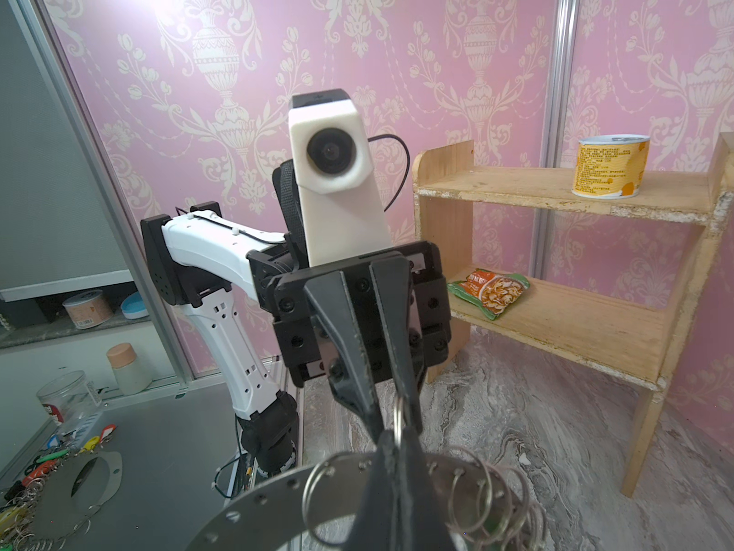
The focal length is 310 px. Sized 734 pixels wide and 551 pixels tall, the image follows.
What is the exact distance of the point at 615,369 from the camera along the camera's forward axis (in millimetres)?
398

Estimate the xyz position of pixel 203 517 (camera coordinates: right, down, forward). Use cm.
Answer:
(-26.6, 37.4, 55.0)

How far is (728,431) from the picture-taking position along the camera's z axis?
1.593 ft

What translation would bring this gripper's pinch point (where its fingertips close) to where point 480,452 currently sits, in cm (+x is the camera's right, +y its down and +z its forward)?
(20.3, 25.7, 46.3)

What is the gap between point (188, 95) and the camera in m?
0.641

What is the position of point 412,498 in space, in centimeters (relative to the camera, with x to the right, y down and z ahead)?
(1.0, 4.5, 6.6)

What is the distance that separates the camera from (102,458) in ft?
2.242

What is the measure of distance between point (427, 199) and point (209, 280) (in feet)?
1.215

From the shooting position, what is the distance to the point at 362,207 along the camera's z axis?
171mm

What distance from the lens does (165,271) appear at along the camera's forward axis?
1.377ft

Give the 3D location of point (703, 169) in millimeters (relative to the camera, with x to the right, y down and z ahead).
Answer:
(565, -167, 458)

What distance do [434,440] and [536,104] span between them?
0.778 metres

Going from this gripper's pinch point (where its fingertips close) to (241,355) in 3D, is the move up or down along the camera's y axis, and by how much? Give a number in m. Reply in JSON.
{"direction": "down", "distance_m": 0.065}

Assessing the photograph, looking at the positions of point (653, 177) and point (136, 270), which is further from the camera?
point (136, 270)

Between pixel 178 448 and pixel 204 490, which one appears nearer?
pixel 204 490

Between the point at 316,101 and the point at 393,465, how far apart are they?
13.9cm

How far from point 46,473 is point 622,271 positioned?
123.8 cm

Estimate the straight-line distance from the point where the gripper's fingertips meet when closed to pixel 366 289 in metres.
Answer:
0.086

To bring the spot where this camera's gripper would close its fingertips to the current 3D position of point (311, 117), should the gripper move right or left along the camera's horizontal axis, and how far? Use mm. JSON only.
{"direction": "left", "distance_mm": 31}

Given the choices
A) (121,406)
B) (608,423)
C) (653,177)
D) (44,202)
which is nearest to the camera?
(653,177)

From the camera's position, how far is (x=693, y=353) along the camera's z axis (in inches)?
20.43

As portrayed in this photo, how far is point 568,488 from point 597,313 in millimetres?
276

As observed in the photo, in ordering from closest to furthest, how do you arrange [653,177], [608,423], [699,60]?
[653,177] → [699,60] → [608,423]

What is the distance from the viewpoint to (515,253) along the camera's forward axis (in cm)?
89.2

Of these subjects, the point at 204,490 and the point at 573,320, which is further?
the point at 204,490

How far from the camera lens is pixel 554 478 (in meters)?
0.496

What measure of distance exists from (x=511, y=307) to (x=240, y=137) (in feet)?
2.113
